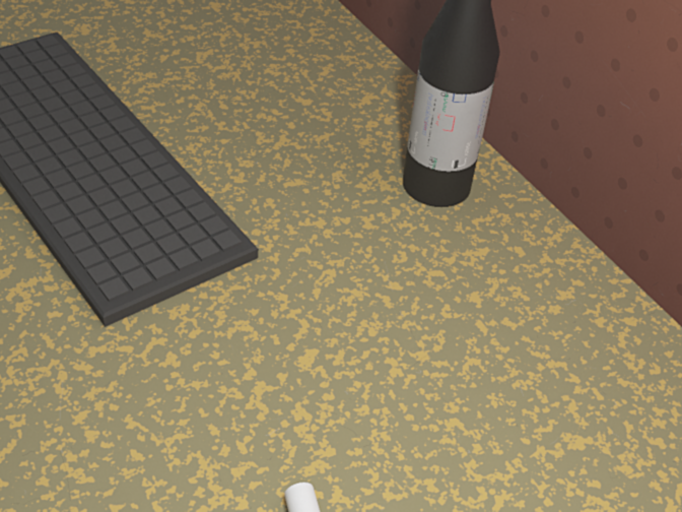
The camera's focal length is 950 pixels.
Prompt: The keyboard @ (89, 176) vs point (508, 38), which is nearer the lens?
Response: keyboard @ (89, 176)

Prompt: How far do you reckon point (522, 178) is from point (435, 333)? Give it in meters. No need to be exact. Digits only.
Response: 0.21

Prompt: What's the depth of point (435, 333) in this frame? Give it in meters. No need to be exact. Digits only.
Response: 0.70

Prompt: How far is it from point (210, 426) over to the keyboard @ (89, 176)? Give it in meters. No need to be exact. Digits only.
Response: 0.26

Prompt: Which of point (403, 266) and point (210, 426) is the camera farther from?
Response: point (403, 266)

